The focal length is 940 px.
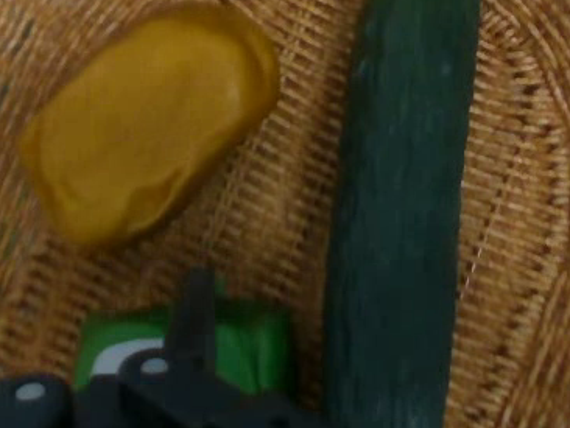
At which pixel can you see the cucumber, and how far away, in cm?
[396,185], 27.9 cm

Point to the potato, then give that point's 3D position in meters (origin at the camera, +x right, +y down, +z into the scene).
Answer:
[150,122], at (-0.041, -0.028, 0.287)

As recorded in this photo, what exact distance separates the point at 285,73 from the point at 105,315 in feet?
0.35

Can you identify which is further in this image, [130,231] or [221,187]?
[221,187]

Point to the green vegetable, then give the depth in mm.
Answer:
(234, 349), 268 mm

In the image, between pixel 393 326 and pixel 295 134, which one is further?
pixel 295 134

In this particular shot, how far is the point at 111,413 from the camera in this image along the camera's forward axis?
0.444 feet

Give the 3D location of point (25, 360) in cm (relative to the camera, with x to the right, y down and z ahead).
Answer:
(-9.2, 5.2, 33.4)

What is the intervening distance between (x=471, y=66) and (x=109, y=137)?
0.12 m

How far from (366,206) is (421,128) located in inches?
1.14

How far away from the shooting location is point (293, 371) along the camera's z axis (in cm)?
30.5

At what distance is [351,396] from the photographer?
0.880ft

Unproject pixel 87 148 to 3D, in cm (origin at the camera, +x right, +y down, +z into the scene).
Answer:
(-6.1, -2.0, 28.9)

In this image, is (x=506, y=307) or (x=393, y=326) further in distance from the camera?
(x=506, y=307)

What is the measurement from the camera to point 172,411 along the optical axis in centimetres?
12.5

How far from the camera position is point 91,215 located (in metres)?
0.29

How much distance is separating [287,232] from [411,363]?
0.251 ft

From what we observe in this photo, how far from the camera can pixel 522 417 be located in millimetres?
306

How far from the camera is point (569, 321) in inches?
12.04

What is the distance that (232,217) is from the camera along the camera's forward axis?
12.95 inches
